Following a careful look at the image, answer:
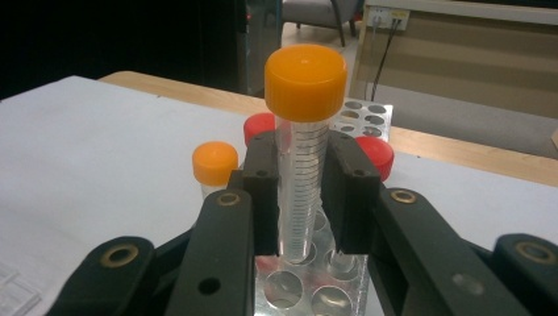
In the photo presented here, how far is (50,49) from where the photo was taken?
863 mm

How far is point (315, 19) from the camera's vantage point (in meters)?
3.094

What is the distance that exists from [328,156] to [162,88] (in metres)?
0.526

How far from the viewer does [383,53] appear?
1.359 m

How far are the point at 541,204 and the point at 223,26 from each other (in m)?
1.368

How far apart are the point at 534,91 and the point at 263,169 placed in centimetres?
159.0

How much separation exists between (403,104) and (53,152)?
2.175 m

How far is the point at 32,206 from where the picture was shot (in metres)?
0.271

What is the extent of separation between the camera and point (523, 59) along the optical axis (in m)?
1.166

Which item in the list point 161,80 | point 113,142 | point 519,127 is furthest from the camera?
point 519,127

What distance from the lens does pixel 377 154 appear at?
0.119 meters

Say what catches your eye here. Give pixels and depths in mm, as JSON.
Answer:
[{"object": "orange-capped tube", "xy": [215, 162], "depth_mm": 127}, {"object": "orange cap", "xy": [304, 73], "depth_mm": 61}, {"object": "metal rack", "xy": [309, 292], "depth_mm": 136}]

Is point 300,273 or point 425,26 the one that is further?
point 425,26

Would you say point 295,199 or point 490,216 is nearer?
point 295,199

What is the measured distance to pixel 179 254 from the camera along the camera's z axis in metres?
0.066

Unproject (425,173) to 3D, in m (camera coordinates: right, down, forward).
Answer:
(0.169, 0.018, 0.329)

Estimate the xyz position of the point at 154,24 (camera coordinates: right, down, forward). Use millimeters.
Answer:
(-534, -574, 1225)

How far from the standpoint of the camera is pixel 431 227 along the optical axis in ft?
0.197
